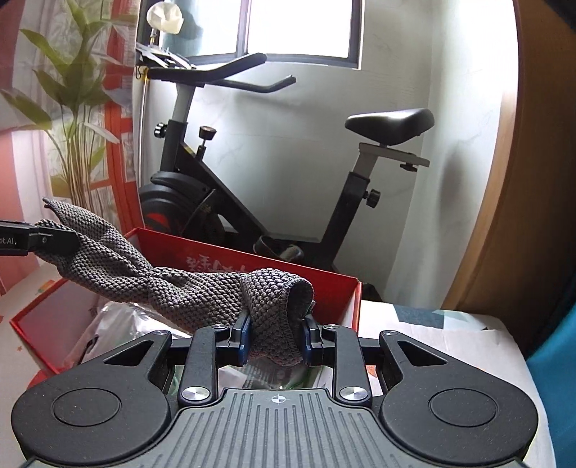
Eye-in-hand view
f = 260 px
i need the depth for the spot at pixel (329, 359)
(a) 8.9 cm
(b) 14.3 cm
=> (a)
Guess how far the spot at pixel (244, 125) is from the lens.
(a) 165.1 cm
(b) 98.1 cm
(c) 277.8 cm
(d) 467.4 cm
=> (b)
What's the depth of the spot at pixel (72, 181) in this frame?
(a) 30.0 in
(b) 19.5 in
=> (b)
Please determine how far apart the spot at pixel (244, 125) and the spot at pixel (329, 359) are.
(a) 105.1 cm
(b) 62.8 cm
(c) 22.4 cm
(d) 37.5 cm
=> (a)
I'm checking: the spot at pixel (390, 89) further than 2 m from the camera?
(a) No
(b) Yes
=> (a)
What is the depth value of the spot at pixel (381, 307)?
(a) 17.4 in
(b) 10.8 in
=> (a)
